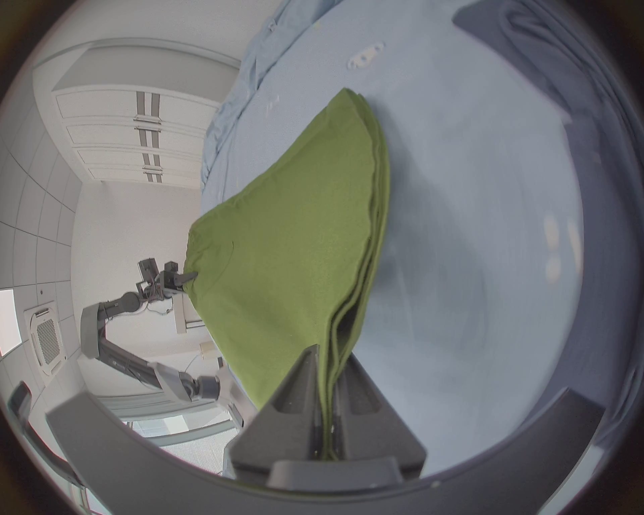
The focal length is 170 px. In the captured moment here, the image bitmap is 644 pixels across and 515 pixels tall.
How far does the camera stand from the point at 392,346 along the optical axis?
11.2 cm

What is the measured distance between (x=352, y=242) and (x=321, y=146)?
0.101m

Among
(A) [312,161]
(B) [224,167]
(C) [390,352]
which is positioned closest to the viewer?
(C) [390,352]

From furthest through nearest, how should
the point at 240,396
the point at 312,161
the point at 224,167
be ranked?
the point at 224,167
the point at 240,396
the point at 312,161

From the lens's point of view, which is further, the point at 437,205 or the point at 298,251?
the point at 298,251

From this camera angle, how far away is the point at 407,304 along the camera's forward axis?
0.350 feet

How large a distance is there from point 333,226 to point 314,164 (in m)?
0.069

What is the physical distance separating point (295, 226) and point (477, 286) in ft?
0.516

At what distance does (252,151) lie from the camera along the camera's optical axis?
0.333 m

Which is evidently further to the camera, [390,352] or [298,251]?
[298,251]

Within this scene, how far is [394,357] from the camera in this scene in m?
0.110

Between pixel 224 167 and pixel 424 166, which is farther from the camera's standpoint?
pixel 224 167

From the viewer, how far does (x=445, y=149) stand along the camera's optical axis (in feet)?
0.281

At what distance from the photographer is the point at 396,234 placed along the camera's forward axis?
0.371 feet

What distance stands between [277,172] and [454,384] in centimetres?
26.4

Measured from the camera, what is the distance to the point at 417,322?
0.330 feet

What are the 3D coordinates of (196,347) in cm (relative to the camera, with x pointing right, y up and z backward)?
(-240.9, -172.7, -268.8)

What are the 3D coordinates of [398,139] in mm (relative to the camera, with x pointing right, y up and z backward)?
(58, 90, -109)

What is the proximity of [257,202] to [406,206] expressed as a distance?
0.201 m

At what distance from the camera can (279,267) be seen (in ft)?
0.630

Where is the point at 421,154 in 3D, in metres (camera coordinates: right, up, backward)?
(0.068, 0.071, -0.098)

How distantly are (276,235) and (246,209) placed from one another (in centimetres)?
10.3

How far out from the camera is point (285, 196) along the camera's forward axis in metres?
0.188
